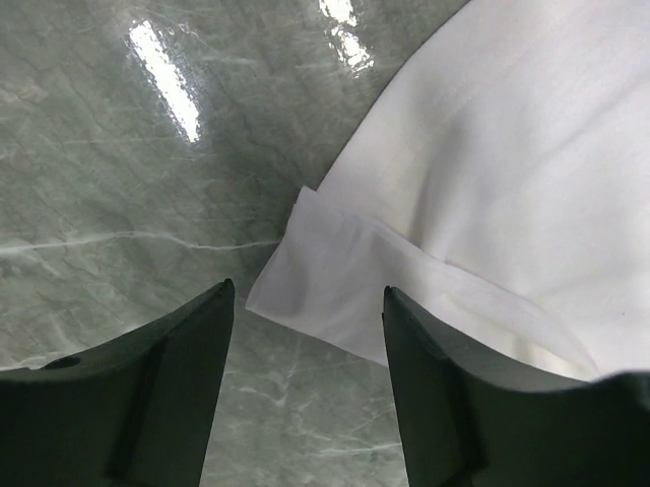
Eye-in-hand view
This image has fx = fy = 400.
The point at [586, 54] is how far from the point at [150, 147] (centimetres)?
From the point at [150, 147] to the point at [586, 54] it is 16cm.
Guess how far the point at [593, 265] is from the lens. (Unit: centimetres)
Seen from the camera, the point at [593, 265] lies at a depth of 18cm.
How far back from the point at [321, 275] is the point at [377, 448] along the optical axis (centimetres)?
The difference in camera distance, the point at [377, 448] minus the point at [321, 275], is 5cm.
The point at [545, 223] — depth (centimetres)?
The camera sees the point at [545, 223] at a depth of 17cm.
How far away does the point at [586, 54] sit from the point where this was shot (centimetres)?
Seen from the camera, the point at [586, 54] lies at a depth of 14cm.
